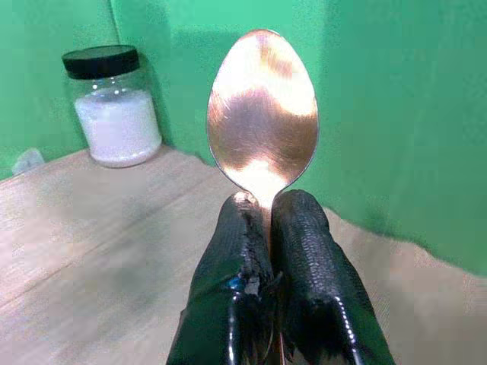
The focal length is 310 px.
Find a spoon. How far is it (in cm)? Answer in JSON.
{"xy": [262, 111], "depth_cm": 10.9}
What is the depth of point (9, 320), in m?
0.249
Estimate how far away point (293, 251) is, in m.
0.069
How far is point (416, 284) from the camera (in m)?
0.252
